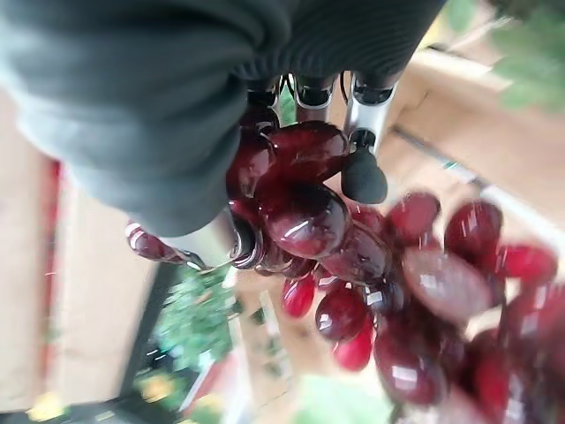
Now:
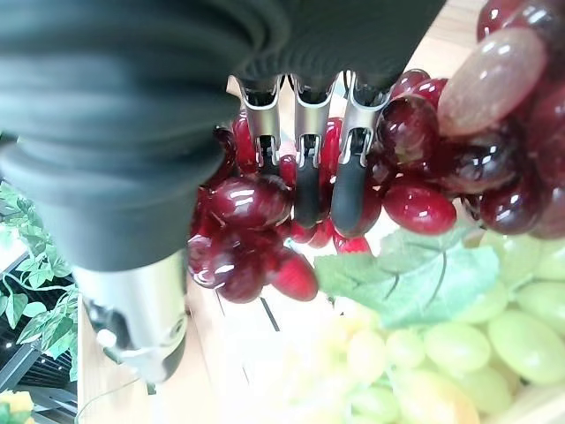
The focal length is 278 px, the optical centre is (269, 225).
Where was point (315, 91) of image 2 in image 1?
on the gripper
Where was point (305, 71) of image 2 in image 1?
on the gripper
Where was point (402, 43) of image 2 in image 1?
on the gripper
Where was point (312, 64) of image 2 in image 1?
on the gripper
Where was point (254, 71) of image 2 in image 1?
on the gripper
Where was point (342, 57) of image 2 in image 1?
on the gripper
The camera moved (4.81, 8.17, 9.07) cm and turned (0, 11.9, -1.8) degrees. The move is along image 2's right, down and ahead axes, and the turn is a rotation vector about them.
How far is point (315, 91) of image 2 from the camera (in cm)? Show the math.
Same point in image 1: it moves with the camera, so can't triangulate
Depth ≈ 9.6 cm
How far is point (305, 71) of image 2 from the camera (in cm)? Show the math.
Same point in image 1: it moves with the camera, so can't triangulate
Depth ≈ 7.1 cm
